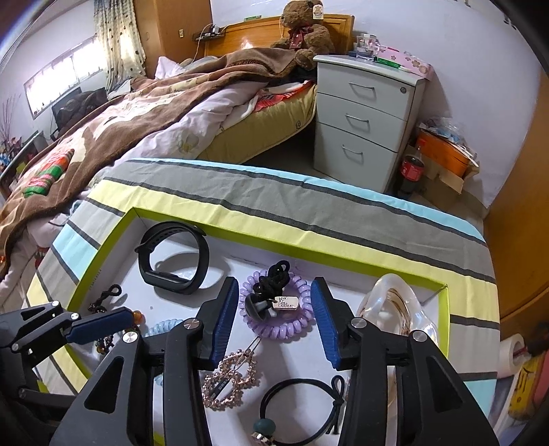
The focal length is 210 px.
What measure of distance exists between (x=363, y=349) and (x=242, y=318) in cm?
9.6

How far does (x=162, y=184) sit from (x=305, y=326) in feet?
0.762

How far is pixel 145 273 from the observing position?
143mm

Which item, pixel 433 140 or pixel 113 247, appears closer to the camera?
pixel 113 247

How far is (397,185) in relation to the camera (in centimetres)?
84.2

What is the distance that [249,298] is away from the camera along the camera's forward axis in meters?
0.131

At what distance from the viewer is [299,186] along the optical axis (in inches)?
8.56

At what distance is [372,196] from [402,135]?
0.625 metres

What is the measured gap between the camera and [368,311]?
0.101 metres

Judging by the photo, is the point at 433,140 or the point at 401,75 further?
the point at 433,140

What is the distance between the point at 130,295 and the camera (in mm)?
148

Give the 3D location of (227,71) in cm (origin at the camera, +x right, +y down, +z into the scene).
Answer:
(-19.2, -67.1, 68.9)

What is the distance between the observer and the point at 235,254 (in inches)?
6.47

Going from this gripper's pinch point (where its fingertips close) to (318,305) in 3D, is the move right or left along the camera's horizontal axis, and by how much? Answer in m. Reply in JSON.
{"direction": "right", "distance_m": 0.022}

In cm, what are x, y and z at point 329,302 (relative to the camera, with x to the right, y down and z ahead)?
(2.6, 3.3, 9.1)

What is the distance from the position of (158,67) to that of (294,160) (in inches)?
61.76

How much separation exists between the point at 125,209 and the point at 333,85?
31.64 inches

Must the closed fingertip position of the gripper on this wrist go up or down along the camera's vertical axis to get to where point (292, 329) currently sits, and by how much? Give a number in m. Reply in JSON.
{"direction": "down", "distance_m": 0.027}

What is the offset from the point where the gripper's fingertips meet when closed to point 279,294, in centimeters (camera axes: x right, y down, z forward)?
(0.3, 0.5, 0.4)

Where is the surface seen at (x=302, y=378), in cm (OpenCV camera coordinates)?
(1.9, 9.5, 11.0)

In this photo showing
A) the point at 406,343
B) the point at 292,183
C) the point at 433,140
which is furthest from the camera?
the point at 433,140

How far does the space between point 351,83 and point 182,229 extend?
2.572 feet

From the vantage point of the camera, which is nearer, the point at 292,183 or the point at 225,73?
the point at 292,183

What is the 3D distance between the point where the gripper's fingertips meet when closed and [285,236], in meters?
0.062

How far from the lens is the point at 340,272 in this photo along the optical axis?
13.8 cm

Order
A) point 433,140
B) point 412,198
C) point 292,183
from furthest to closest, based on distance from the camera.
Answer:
point 412,198, point 433,140, point 292,183

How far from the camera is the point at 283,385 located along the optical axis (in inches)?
4.18
